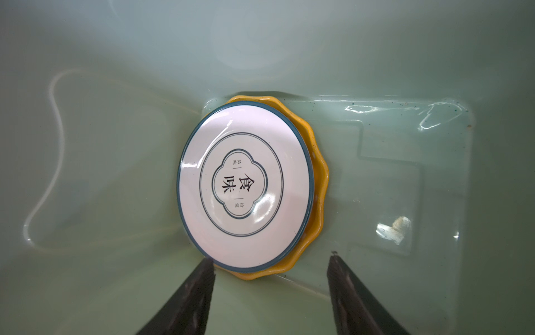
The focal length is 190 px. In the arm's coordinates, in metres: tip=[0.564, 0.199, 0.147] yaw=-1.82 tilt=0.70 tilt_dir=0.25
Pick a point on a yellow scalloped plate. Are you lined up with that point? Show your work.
Yellow scalloped plate: at (315, 226)
Where the gripper would land if it went straight down: (303, 229)
Error right in the picture ≈ 0.010 m
Error up in the picture ≈ 0.002 m
Picture right, in the arm's axes = (cos(yaw), sin(yaw)) = (cos(-1.82), sin(-1.82)) = (-0.247, -0.969)
Picture up, in the arm's axes = (-sin(yaw), cos(yaw)) = (0.969, -0.247)
Move = error right * picture right + error up * picture up = 0.010 * (-0.247, -0.969) + 0.002 * (0.969, -0.247) = (-0.001, -0.010) m
Goal = tip + move = (0.564, 0.199) + (-0.001, -0.010) = (0.563, 0.189) m
Length of the move = sqrt((-0.001)^2 + (-0.010)^2) = 0.010 m
Lined up (within 0.02 m)? 0.010 < 0.02, so yes
